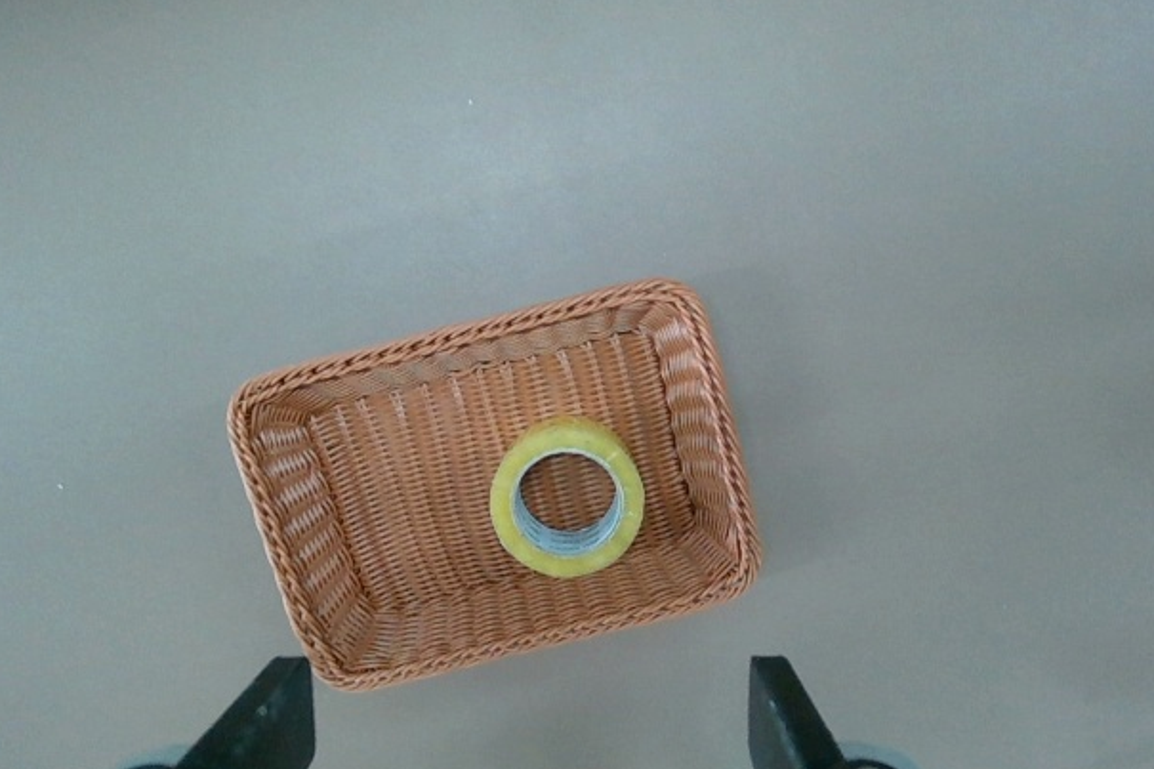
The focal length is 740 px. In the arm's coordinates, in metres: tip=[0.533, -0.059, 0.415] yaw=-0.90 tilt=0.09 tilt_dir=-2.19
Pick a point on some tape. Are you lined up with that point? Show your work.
Tape: at (556, 552)
Going straight down, the gripper lands at: (553, 379)
Gap right in the picture ≈ 0.000 m
Gap up in the picture ≈ -0.122 m
Picture right, in the arm's axes = (cos(yaw), sin(yaw)) = (cos(-0.90), sin(-0.90)) = (0.622, -0.783)
Picture up, in the arm's axes = (-sin(yaw), cos(yaw)) = (0.783, 0.622)
Move = gap right · picture right + gap up · picture up = 0.000 · (0.622, -0.783) + (-0.122) · (0.783, 0.622) = (-0.096, -0.076) m
Goal = tip + move = (0.533, -0.059) + (-0.096, -0.076) = (0.437, -0.135) m
Distance to move = √((-0.096)² + (-0.076)²) = 0.122 m
Lined up (within 0.02 m)? 0.122 ≥ 0.02, so no
